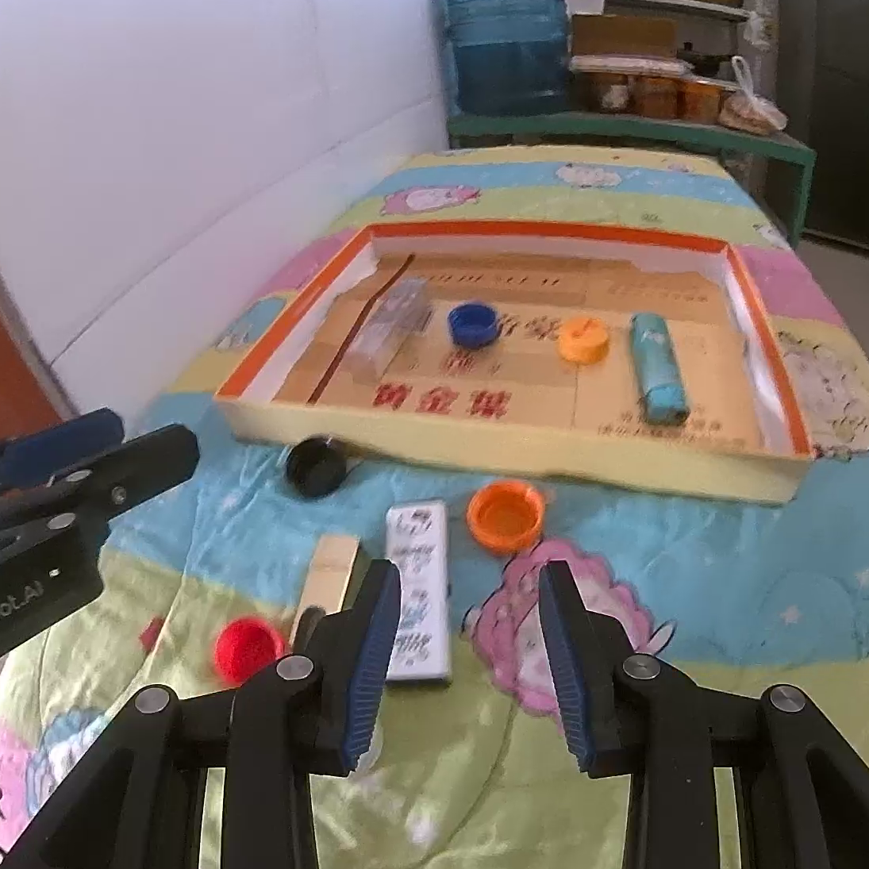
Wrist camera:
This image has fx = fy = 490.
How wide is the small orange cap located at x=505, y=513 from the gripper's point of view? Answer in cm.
Around 3.2 cm, I'd say.

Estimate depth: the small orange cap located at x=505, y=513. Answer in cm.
Roughly 20.8 cm from the viewpoint.

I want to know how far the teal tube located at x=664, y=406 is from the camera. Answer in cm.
Approximately 23.0 cm.

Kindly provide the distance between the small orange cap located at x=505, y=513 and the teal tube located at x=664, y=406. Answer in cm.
Best guess: 9.7 cm.

